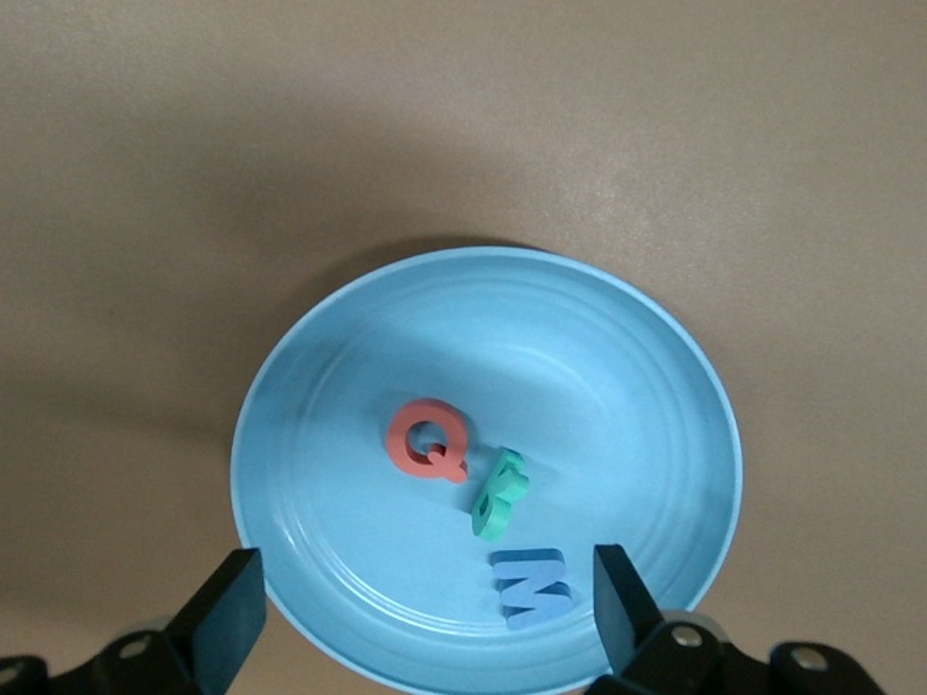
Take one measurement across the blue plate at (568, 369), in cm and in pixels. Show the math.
Real size ~ 19.2 cm
Edge pixels: (232, 471), (740, 471)
Size in pixels = 740 - 232 = 508 px
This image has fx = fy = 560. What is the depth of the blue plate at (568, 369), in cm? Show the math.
Distance = focal length * real size / size in pixels = 560 * 19.2 / 508 = 21.2 cm
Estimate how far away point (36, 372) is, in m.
0.228
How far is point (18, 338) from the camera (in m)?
0.224
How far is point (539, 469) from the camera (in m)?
0.234
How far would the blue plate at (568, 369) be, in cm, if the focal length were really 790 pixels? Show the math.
Distance = focal length * real size / size in pixels = 790 * 19.2 / 508 = 29.9 cm
